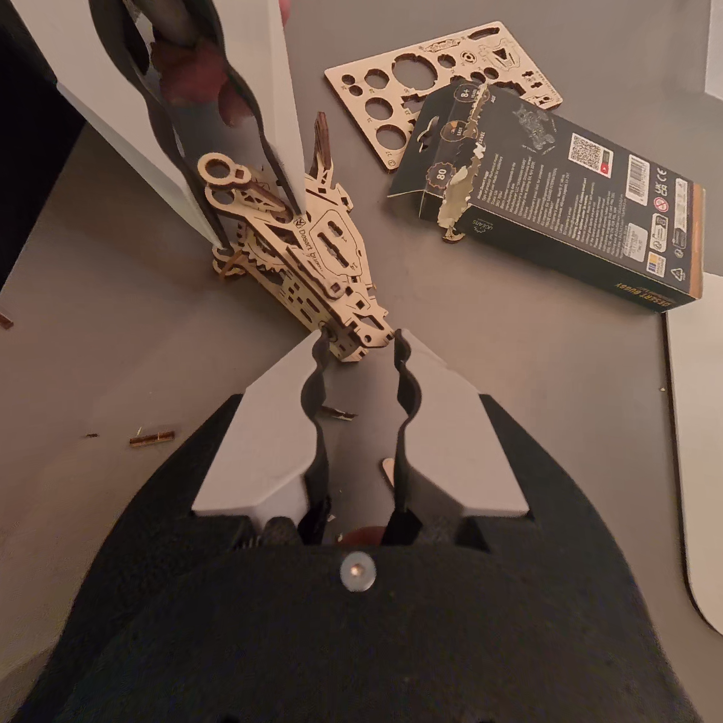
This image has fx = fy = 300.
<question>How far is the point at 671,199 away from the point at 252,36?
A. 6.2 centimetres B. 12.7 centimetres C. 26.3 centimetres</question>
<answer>C. 26.3 centimetres</answer>
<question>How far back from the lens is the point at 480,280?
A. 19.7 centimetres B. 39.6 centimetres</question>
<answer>A. 19.7 centimetres</answer>
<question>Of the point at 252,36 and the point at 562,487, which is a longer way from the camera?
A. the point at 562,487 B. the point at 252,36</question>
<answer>B. the point at 252,36</answer>
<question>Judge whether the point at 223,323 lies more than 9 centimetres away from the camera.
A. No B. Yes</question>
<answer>B. Yes</answer>
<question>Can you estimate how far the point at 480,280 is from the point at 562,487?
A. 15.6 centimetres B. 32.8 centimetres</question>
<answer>A. 15.6 centimetres</answer>
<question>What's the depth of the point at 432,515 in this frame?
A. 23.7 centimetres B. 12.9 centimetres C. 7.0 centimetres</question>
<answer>C. 7.0 centimetres</answer>
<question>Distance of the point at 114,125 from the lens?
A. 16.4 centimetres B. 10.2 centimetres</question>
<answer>B. 10.2 centimetres</answer>
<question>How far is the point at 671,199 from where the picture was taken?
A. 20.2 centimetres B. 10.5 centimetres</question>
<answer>A. 20.2 centimetres</answer>
